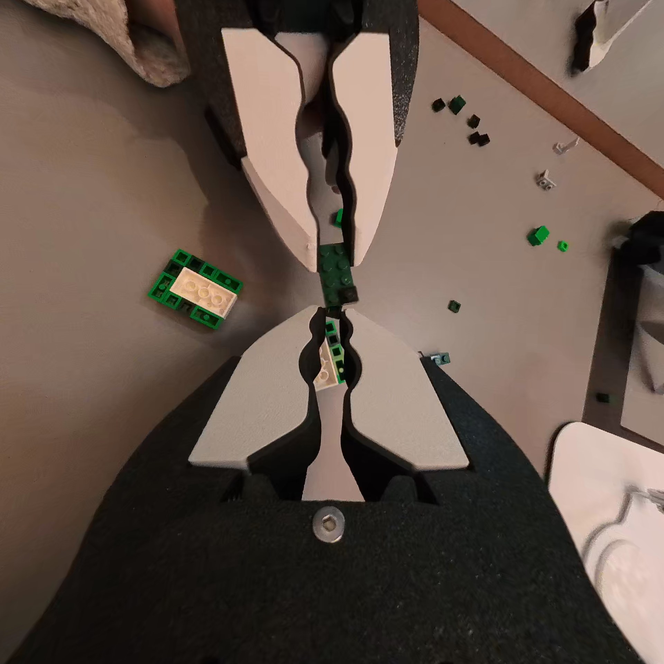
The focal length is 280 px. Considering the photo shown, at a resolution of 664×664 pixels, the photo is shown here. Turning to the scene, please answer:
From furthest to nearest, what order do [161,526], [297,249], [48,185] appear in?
[48,185] > [297,249] > [161,526]

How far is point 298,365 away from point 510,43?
0.357 m

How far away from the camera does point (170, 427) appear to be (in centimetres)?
7.1

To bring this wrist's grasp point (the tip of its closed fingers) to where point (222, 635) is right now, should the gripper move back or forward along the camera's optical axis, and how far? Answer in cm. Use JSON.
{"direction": "back", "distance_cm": 10.5}

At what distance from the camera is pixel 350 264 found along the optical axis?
5.63 inches

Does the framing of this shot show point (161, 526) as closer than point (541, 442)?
Yes

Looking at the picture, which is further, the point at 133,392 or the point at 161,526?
the point at 133,392

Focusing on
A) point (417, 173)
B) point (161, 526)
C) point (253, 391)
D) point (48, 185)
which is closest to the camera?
point (161, 526)

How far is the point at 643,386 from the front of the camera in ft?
0.902

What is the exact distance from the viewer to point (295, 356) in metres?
0.094

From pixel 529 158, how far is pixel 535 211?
0.177 ft

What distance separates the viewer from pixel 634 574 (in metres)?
0.229

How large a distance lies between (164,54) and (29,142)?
0.309 feet

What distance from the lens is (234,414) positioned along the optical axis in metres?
0.074

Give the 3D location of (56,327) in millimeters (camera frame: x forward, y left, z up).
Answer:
(153, 151, 2)

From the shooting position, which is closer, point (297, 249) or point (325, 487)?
point (297, 249)

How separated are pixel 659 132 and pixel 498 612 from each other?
1.608 feet

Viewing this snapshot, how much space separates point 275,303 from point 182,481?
13.8cm

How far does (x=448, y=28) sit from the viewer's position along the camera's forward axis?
0.251 m

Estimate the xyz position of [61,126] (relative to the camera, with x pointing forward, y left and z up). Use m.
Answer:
(0.164, 0.159, 0.121)

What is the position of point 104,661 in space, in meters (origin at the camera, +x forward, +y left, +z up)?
(0.036, 0.029, -0.043)

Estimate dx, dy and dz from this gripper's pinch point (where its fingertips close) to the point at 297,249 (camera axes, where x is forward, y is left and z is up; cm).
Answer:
(-1.2, 1.6, 2.9)

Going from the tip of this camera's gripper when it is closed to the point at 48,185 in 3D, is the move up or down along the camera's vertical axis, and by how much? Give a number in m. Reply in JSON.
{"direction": "up", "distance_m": 0.074}

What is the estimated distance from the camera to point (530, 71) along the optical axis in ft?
0.851

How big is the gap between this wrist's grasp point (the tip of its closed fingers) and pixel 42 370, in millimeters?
158

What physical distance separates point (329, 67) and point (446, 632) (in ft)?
0.542

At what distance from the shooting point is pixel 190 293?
0.159 m
